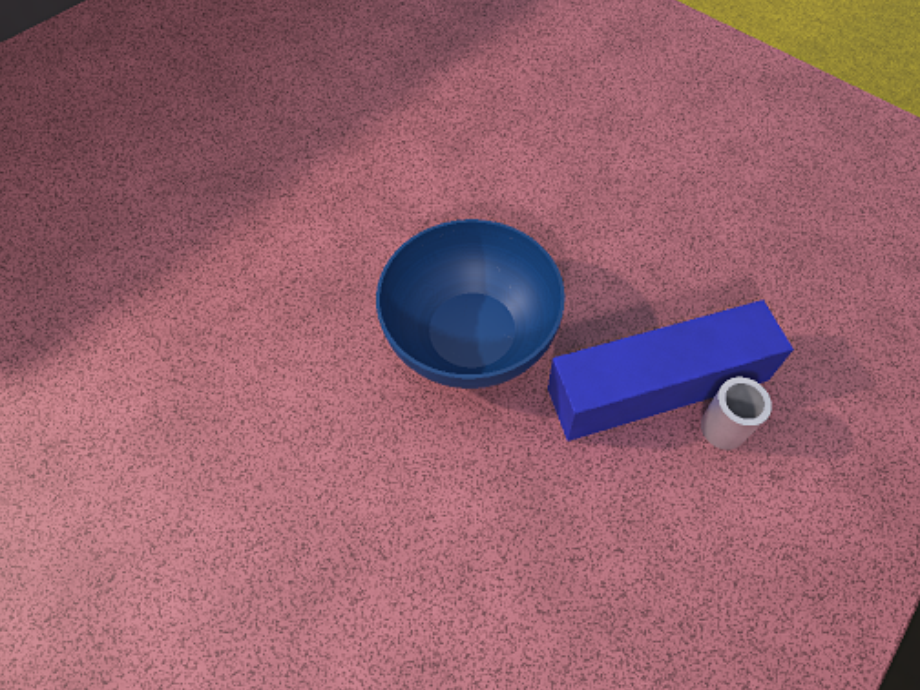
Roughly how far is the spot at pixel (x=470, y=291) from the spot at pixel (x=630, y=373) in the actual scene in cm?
14.9
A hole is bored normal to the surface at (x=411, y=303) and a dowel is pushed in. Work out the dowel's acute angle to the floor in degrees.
45
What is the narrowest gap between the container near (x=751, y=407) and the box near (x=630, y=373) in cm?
0.6
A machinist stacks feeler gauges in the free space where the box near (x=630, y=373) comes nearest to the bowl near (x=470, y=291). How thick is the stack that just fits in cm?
0.8
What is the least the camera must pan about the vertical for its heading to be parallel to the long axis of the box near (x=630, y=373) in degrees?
79
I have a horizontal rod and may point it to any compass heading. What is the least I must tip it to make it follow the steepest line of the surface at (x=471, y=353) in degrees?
0
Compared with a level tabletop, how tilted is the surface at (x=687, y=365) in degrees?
0
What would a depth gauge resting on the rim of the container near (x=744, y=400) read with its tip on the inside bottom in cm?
4.4
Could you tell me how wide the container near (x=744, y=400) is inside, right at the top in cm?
2.5
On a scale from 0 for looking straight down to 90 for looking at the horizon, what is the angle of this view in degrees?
28
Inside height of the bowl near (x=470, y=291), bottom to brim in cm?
5.0
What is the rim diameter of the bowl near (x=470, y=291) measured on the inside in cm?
12.5
